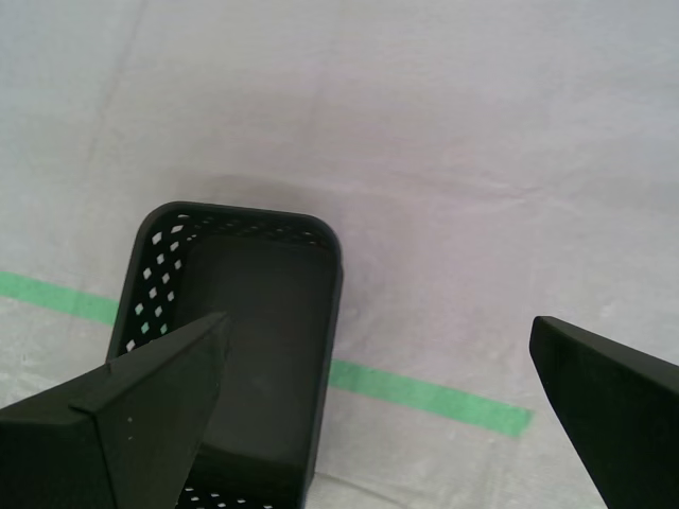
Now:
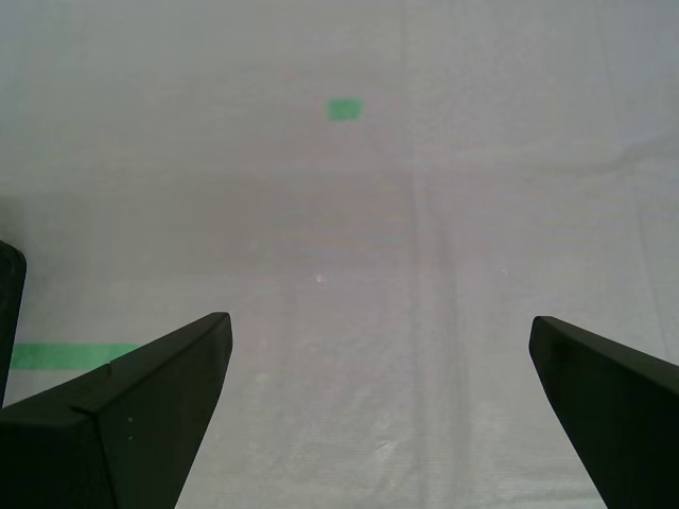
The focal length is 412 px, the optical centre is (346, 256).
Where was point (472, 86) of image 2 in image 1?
out of view
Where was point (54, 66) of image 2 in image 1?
[374, 41]
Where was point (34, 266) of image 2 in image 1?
[353, 278]
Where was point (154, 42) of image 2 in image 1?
[493, 28]
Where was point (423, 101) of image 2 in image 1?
out of view
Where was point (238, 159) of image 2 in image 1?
[594, 199]
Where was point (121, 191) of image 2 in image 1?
[452, 210]
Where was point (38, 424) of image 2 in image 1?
on the gripper
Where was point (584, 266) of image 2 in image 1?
out of view
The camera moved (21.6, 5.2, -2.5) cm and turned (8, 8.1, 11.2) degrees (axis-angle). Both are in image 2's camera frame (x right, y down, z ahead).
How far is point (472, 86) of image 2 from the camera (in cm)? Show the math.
In image 1: out of view, so can't triangulate
Estimated depth ≈ 34.9 cm
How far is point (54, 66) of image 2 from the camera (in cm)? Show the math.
In image 1: (374, 41)
Lens distortion: small
With the camera's turn undone = (374, 41) rotated by (-8, -8.1, -11.2) degrees = (281, 112)
Shift in x = 281 - 54 = 227 px
Pixels from centre = 281 - 346 = -65 px
Depth = (focal length * move right - pixels from centre * move ahead) / shift = (412 * 21.6 - (-65) * (-2.5)) / 227 = (8899.2 - 162.5) / 227 = 8736.7 / 227 = 38.5 cm
